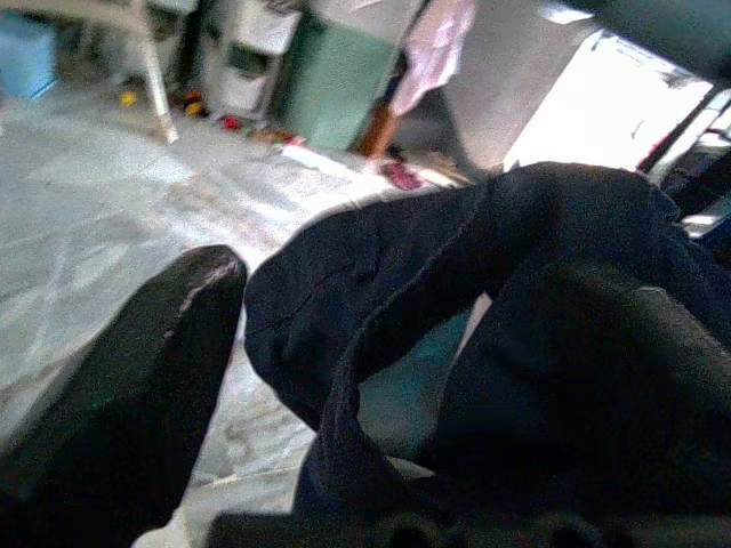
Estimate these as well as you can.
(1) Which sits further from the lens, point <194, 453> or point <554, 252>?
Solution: Looks like point <554, 252>.
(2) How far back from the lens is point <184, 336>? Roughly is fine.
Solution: Approximately 69 mm.
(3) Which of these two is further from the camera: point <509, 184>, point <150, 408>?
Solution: That's point <509, 184>.
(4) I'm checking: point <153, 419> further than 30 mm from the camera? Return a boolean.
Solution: true
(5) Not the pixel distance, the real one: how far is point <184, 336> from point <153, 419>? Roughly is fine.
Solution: Somewhere around 13 mm.
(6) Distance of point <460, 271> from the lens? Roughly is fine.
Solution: The depth is 113 mm.
